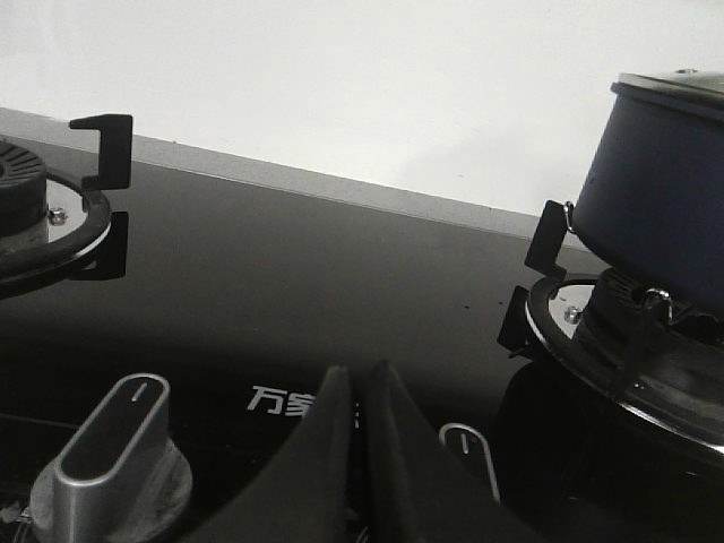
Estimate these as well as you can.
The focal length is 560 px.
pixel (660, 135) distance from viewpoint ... 9.9 inches
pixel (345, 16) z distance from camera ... 20.2 inches
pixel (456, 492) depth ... 2.8 inches
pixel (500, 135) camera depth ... 22.0 inches
